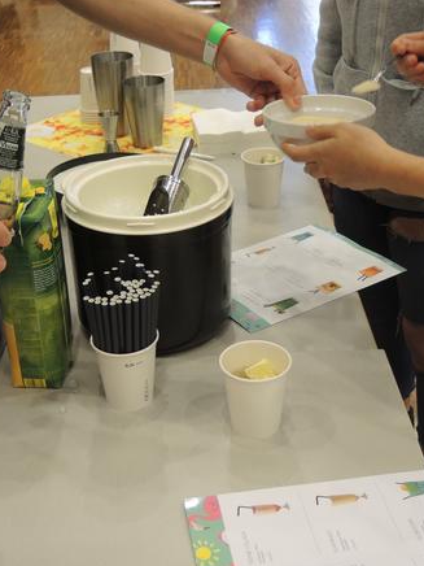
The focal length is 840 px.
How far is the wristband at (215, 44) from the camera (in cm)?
122.0
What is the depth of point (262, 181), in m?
1.462
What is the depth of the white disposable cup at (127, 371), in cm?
101.6
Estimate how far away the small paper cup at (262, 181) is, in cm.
150.2
